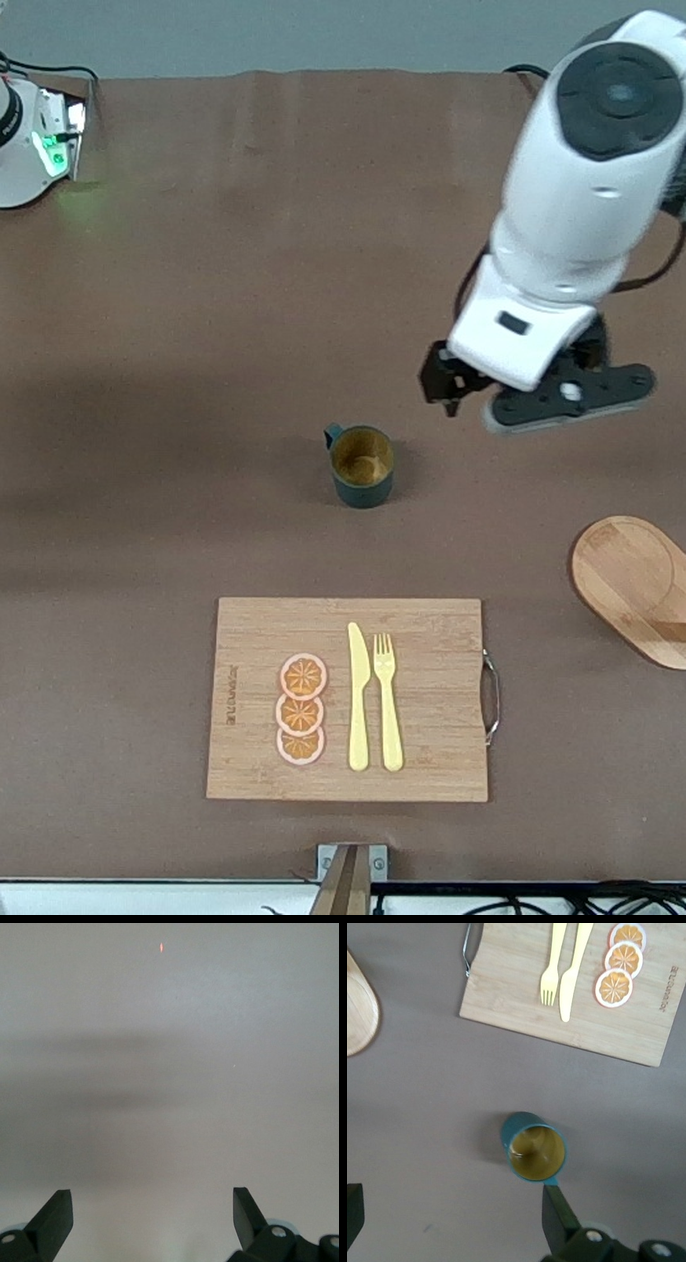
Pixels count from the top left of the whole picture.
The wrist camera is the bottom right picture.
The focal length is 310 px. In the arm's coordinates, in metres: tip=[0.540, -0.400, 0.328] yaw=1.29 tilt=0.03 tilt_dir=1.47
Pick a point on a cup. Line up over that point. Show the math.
Cup: at (535, 1148)
Spot straight below the gripper: (458, 1108)
Offset right in the picture ≈ 0.125 m
Offset up in the picture ≈ -0.068 m
Picture right, in the arm's axes = (cos(yaw), sin(yaw)) = (cos(1.29), sin(1.29)) = (0.277, 0.961)
Picture up, in the arm's axes = (-sin(yaw), cos(yaw)) = (-0.961, 0.277)
Move = offset right × picture right + offset up × picture up = 0.125 × (0.277, 0.961) + (-0.068) × (-0.961, 0.277) = (0.100, 0.101) m
Target = tip + move = (0.540, -0.400) + (0.100, 0.101) = (0.640, -0.299) m
Distance to move = √(0.100² + 0.101²) = 0.142 m
Lined up before the move (within 0.02 m)? 0.142 ≥ 0.02, so no
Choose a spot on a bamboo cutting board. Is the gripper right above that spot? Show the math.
Bamboo cutting board: at (587, 973)
Spot straight below the gripper: (458, 1108)
Offset right in the picture ≈ 0.200 m
Offset up in the picture ≈ 0.208 m
Picture right, in the arm's axes = (cos(yaw), sin(yaw)) = (cos(1.29), sin(1.29)) = (0.277, 0.961)
Picture up, in the arm's axes = (-sin(yaw), cos(yaw)) = (-0.961, 0.277)
Move = offset right × picture right + offset up × picture up = 0.200 × (0.277, 0.961) + 0.208 × (-0.961, 0.277) = (-0.144, 0.250) m
Target = tip + move = (0.540, -0.400) + (-0.144, 0.250) = (0.396, -0.150) m
Distance to move = √((-0.144)² + 0.250²) = 0.289 m
Lined up (within 0.02 m)? 0.289 ≥ 0.02, so no
